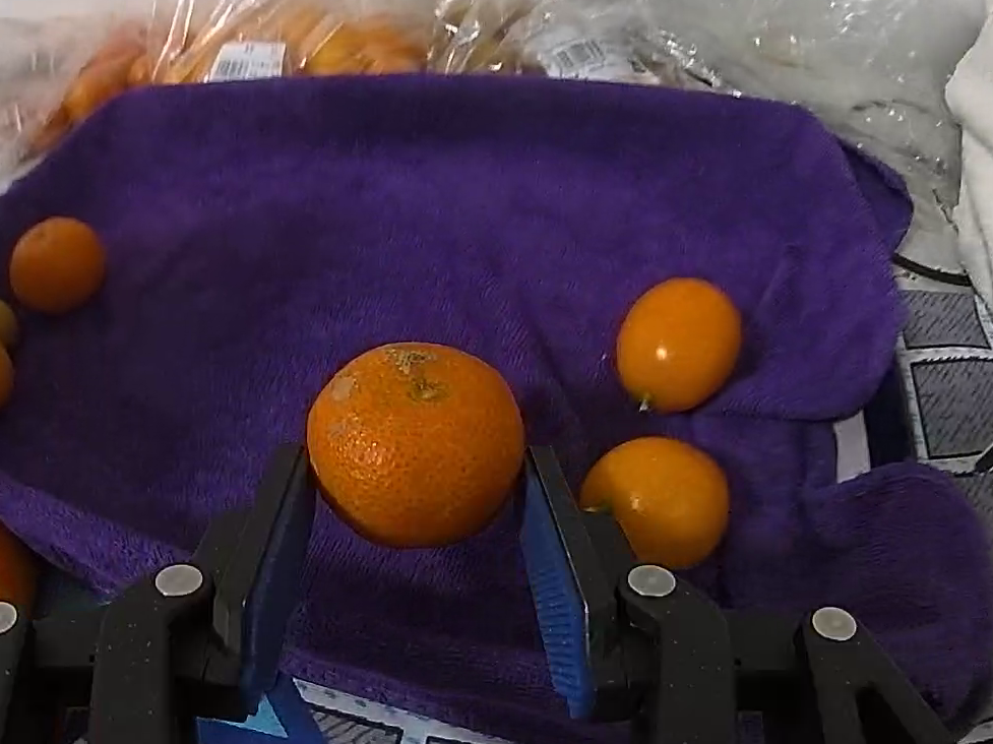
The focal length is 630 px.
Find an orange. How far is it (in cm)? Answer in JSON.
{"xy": [416, 443], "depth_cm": 10.2}
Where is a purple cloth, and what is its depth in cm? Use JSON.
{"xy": [292, 228], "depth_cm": 23.7}
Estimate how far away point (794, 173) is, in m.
0.19
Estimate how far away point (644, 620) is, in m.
0.07
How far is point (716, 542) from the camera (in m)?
0.11
